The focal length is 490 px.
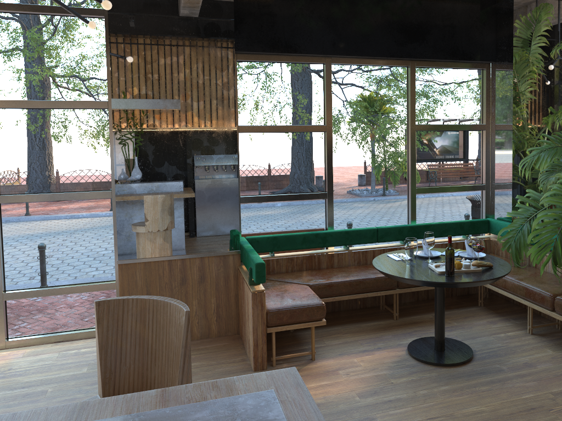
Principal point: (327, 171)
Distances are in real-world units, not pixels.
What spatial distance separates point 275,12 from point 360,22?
0.89 m

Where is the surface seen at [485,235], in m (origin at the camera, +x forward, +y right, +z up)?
(5.64, 1.83, -0.75)

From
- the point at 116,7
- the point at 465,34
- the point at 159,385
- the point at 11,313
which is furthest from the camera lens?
the point at 465,34

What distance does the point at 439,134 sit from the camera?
5.52 metres

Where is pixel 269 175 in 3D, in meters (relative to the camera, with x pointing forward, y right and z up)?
(4.94, -0.59, -0.04)

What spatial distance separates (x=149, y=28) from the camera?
13.5ft

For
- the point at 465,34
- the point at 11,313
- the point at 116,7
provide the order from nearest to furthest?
the point at 116,7
the point at 11,313
the point at 465,34

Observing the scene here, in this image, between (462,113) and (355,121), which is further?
(462,113)

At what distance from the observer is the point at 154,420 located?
99cm

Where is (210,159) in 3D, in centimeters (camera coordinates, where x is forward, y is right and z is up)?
(432, -104, 11)

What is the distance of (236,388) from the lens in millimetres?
1406

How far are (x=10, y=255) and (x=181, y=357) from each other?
128 inches

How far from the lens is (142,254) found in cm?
419

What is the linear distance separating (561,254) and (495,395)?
4.90ft

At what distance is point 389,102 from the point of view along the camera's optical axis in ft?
17.4

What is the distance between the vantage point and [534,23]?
5.30 m

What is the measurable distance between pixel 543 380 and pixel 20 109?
476cm

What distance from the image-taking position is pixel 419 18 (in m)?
5.20

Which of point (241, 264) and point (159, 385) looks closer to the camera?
point (159, 385)

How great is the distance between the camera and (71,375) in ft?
12.2

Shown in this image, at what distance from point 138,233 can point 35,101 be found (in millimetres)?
1456

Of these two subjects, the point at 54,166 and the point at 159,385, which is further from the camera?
the point at 54,166

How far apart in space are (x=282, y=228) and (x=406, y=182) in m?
1.48
